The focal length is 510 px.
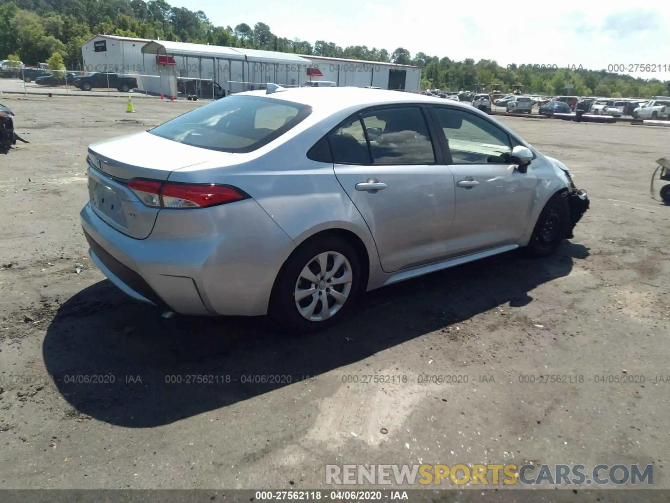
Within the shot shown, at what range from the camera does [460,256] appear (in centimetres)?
454

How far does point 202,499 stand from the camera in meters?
2.26

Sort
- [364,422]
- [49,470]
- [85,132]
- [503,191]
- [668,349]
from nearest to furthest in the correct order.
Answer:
1. [49,470]
2. [364,422]
3. [668,349]
4. [503,191]
5. [85,132]

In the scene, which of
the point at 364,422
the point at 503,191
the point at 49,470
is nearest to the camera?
the point at 49,470

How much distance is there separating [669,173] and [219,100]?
7806 mm

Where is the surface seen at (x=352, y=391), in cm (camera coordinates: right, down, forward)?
(11, 86, 312)

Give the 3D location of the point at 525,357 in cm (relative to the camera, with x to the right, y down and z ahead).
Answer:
(137, 76, 363)

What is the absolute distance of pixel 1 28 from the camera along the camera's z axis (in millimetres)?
78750

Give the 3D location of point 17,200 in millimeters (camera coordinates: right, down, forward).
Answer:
(-4106, -657, 6547)

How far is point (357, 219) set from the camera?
141 inches

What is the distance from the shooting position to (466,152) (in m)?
4.45

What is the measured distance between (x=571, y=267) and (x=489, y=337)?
7.14 ft

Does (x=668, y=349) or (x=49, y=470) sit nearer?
(x=49, y=470)

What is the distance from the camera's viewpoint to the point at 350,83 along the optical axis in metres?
64.2

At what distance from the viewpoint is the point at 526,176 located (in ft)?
16.1

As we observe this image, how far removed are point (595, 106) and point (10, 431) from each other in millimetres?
48030

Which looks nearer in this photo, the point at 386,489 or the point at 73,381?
the point at 386,489

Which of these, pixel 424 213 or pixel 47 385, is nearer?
pixel 47 385

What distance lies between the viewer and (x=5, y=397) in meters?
2.84

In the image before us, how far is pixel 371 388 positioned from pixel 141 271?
62.6 inches

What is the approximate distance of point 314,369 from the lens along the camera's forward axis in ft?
10.9

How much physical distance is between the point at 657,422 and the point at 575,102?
5465 cm

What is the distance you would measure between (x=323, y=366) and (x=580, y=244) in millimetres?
4375
